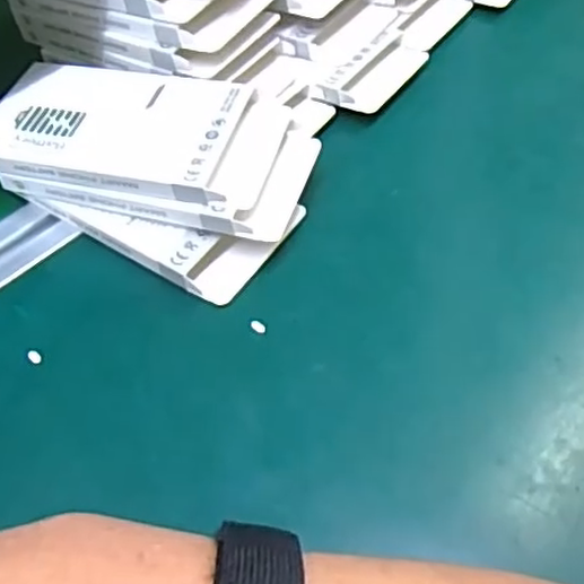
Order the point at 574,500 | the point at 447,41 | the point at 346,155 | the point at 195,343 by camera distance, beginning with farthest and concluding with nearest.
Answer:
the point at 447,41 → the point at 346,155 → the point at 195,343 → the point at 574,500

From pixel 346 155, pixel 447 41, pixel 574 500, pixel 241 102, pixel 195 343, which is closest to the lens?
pixel 574 500

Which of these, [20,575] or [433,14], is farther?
[433,14]

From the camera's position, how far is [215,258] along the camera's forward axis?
36.6cm

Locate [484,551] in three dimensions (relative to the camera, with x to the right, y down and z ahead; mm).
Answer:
(71, 95, 294)

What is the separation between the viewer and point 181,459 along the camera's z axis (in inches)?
12.15

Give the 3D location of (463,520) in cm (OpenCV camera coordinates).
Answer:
(6.5, 8.6, 30.1)

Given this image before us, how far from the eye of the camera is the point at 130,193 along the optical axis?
357 mm

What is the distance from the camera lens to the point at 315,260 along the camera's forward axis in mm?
373

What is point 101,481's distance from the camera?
307mm

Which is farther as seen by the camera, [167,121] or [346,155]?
[346,155]

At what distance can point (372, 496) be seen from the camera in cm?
30.4

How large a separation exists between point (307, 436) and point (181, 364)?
65mm

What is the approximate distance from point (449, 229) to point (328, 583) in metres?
0.225

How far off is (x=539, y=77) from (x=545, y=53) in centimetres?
2.6

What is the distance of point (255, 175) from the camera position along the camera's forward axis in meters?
0.362

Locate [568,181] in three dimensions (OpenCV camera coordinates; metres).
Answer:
(0.151, -0.061, 0.413)

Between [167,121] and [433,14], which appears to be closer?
[167,121]

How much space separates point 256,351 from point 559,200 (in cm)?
18.7

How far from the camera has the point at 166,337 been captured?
1.139ft

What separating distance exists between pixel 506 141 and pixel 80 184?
9.50 inches

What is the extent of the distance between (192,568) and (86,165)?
22.3 centimetres

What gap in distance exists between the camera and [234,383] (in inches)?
13.01
